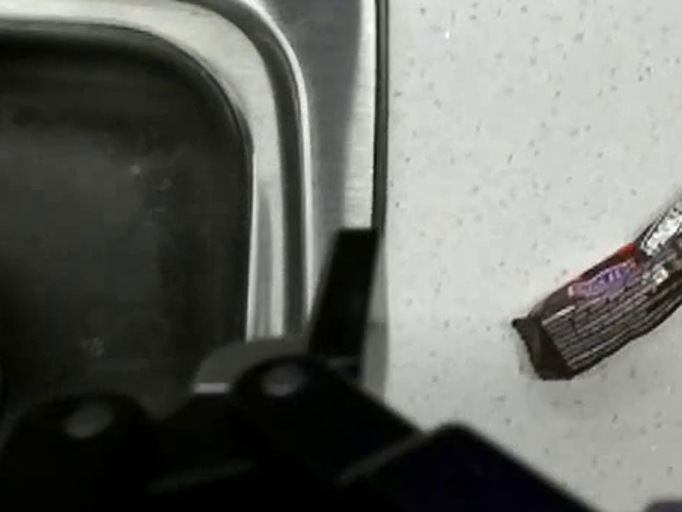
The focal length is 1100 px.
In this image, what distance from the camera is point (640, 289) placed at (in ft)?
1.422

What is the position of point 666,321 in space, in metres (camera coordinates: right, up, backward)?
(0.133, -0.027, -0.444)

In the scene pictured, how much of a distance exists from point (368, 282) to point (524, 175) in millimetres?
294

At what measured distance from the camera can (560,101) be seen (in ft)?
1.389

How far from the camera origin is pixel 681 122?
16.96 inches

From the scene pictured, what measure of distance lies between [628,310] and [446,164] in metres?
0.094

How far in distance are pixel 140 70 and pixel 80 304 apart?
11.7cm

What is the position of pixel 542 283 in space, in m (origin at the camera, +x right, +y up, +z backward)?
(0.081, -0.011, -0.436)

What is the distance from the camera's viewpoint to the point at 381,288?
42.4 centimetres

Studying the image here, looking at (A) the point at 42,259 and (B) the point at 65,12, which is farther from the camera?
(A) the point at 42,259

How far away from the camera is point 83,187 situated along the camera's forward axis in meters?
0.484

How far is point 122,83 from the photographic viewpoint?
1.454 feet

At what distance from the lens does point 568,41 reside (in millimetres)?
419

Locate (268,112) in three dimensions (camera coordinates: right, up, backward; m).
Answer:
(-0.026, 0.053, -0.409)

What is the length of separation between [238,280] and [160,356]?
0.227 feet

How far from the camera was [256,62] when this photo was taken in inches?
15.94

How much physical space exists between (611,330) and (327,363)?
1.078 feet

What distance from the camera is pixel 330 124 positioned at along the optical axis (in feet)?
1.350

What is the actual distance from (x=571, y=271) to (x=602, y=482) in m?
0.089

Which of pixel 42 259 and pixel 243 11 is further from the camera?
pixel 42 259
